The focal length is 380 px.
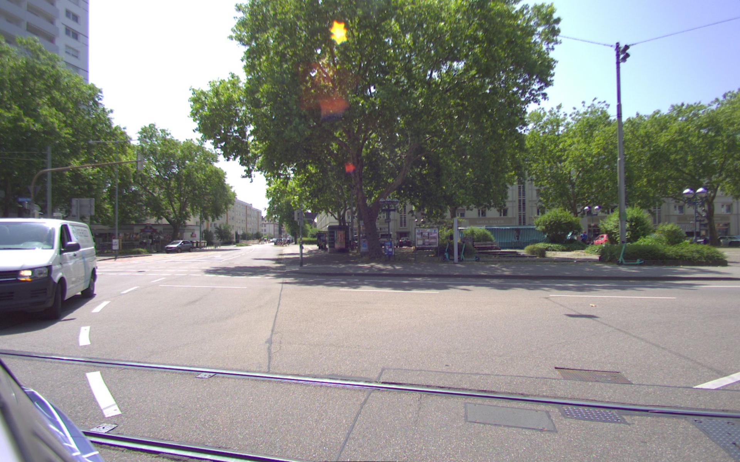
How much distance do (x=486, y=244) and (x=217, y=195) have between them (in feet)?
137

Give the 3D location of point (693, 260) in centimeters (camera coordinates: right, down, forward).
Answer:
(1581, 142, 1844)

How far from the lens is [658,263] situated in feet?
61.3

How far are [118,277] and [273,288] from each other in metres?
7.69

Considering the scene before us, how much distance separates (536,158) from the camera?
46.4 meters

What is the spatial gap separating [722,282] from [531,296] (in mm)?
8020

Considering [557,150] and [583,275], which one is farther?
[557,150]

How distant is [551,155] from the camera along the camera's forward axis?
47.4 metres

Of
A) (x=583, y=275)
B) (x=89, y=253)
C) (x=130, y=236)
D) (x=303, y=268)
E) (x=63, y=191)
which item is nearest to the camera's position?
(x=89, y=253)

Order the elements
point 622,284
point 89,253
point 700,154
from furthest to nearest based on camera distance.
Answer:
1. point 700,154
2. point 622,284
3. point 89,253

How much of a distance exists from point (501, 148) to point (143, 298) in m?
22.9

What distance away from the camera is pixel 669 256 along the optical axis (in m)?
18.7

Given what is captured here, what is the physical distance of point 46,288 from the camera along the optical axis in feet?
23.0

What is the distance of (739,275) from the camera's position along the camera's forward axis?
13.9m

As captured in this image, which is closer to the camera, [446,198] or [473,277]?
[473,277]

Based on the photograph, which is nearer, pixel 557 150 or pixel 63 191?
pixel 63 191

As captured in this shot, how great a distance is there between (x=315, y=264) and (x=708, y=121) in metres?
46.4

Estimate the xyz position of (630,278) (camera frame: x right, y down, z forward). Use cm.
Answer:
(1001, 180, 1444)

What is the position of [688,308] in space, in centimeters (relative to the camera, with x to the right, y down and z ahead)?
(674, 159, 800)

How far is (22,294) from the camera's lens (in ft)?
22.1

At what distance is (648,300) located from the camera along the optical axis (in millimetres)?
9151

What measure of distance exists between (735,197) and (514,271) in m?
60.7

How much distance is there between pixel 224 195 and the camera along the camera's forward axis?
5972cm
